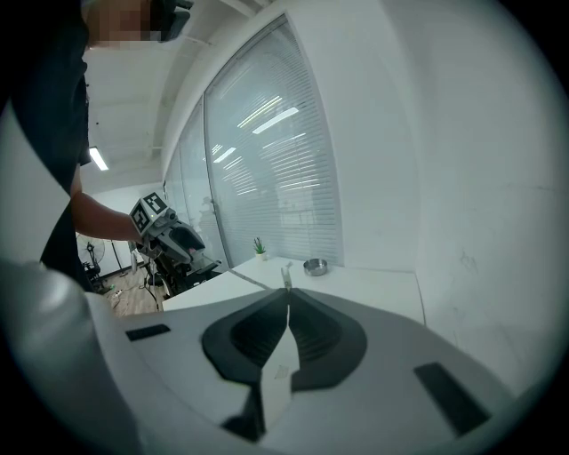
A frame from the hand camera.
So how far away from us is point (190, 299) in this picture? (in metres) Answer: 0.461 m
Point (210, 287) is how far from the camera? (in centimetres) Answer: 54.9 cm
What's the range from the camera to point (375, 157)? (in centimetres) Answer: 39.8 cm
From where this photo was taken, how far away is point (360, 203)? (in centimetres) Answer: 47.1 cm
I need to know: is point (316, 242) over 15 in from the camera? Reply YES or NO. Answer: YES
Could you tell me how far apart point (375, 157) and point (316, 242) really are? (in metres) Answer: 0.438 m
